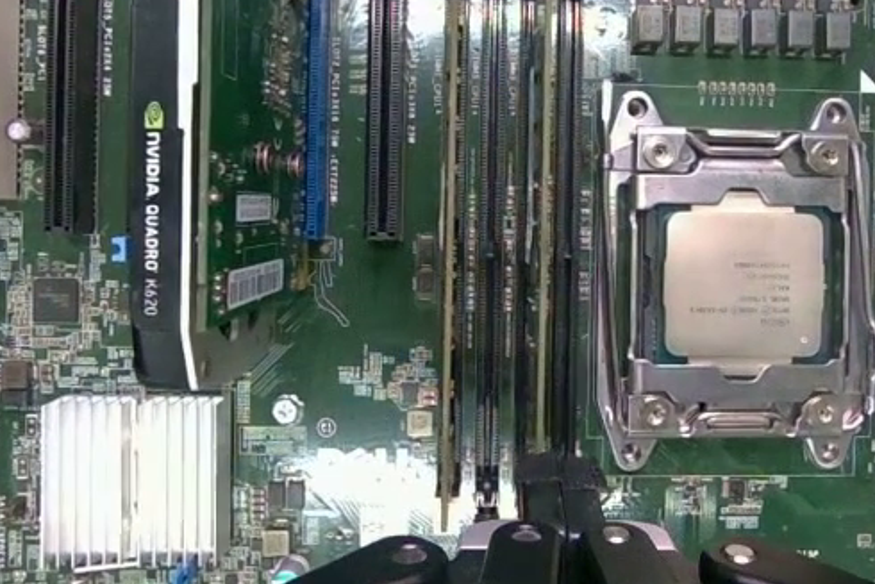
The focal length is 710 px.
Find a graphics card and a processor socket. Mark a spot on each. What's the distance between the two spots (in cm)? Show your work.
Graphics card: pixel (165, 134), depth ~ 12.0 cm
Processor socket: pixel (741, 286), depth ~ 18.8 cm
Offset across the image ~ 12.4 cm
Depth offset = 18.8 - 12.0 = 6.8 cm
Distance = sqrt(offset across the image**2 + depth offset**2) = sqrt(12.4**2 + 6.8**2) = 14.1 cm
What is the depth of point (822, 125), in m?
0.195
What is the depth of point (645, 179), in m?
0.188
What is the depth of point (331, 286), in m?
0.190
